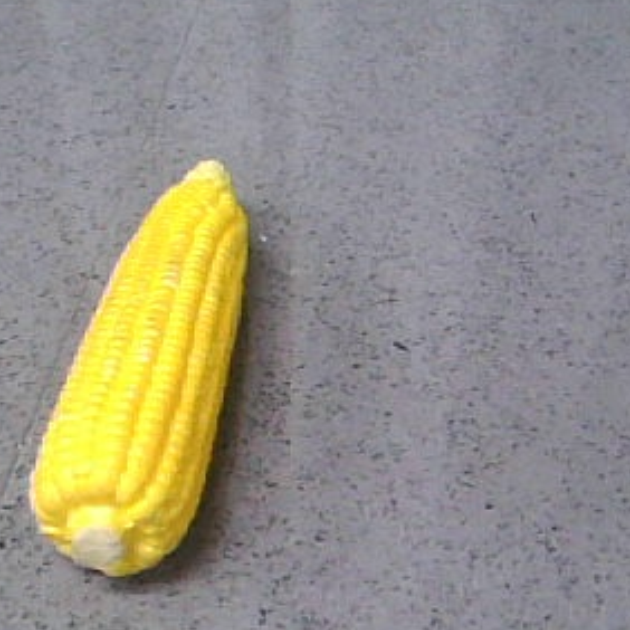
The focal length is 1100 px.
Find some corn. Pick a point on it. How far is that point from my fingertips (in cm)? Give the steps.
Where the fingertips would meet: pixel (342, 535), depth ≈ 11.7 cm
Corn: pixel (153, 374), depth ≈ 32.7 cm
Ahead = object depth - fingertip depth = 32.7 - 11.7 = 21.0 cm
Right of the fingertips ≈ -5.1 cm
Down from the fingertips ≈ 1.0 cm
Distance = sqrt(ahead^2 + right^2 + down^2) = sqrt(21.0^2 + (-5.1)^2 + 1.0^2) = 21.6 cm
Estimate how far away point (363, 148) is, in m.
0.51
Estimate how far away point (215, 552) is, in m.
0.34
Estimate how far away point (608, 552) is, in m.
0.34
